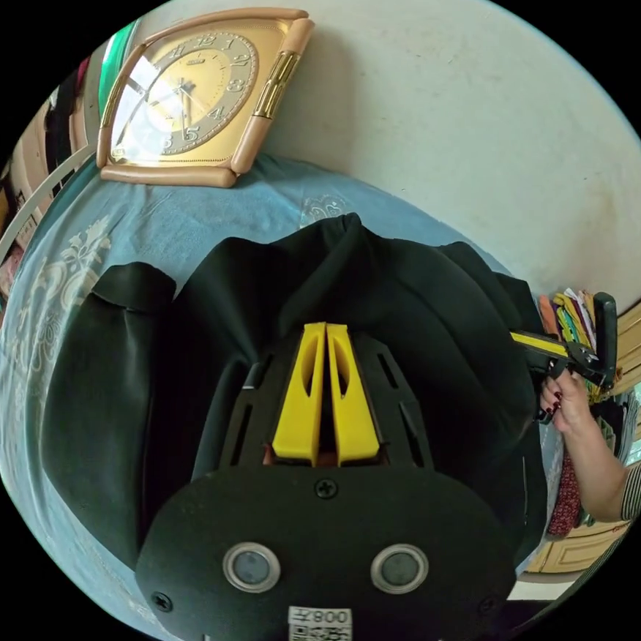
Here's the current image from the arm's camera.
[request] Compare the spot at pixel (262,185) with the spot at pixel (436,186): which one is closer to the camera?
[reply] spot at pixel (262,185)
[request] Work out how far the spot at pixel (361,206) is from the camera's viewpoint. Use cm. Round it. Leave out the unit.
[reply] 42
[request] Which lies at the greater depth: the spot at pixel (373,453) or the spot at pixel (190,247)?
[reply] spot at pixel (190,247)
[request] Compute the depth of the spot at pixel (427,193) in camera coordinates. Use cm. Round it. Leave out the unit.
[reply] 49
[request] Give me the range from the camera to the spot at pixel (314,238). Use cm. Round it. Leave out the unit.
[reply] 26
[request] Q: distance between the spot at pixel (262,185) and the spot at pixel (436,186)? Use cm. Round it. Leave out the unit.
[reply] 47
